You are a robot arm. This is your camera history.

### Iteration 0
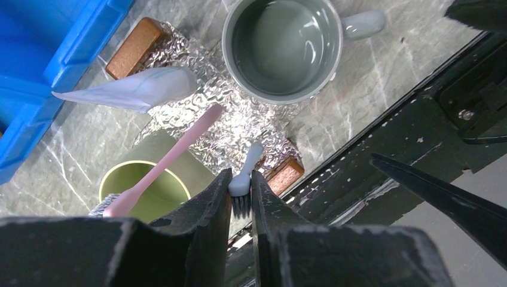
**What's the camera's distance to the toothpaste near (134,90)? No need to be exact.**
6 inches

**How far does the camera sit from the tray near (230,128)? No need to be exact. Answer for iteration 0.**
9 inches


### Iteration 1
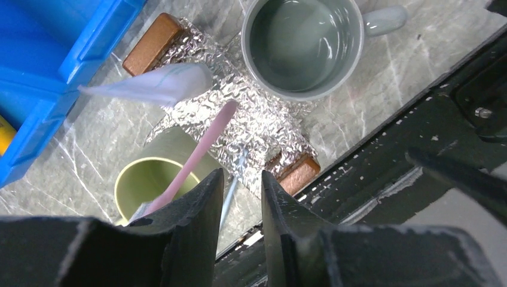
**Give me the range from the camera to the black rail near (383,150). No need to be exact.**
12 inches


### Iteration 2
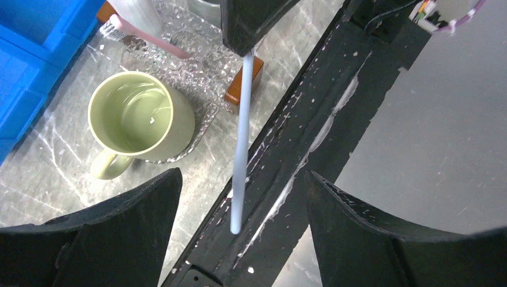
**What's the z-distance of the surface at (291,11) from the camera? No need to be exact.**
15 inches


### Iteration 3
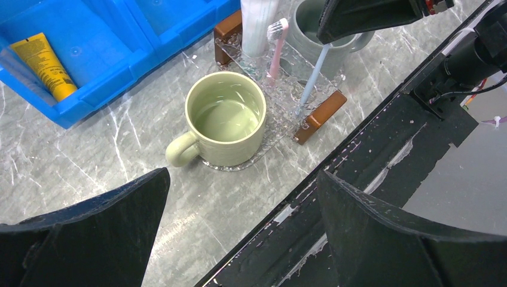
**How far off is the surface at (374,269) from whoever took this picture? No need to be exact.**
3 inches

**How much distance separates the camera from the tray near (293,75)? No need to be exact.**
13 inches


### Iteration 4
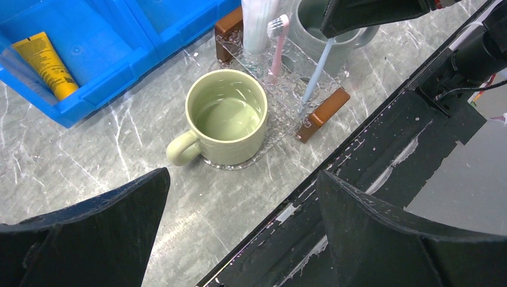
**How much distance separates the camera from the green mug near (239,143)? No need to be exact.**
11 inches

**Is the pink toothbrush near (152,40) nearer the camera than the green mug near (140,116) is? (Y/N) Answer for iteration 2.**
Y

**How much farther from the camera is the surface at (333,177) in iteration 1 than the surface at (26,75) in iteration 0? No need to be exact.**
3 inches

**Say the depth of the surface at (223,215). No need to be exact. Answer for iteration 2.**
14 inches

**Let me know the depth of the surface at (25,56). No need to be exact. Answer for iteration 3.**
14 inches

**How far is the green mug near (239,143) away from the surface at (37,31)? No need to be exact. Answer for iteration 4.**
15 inches

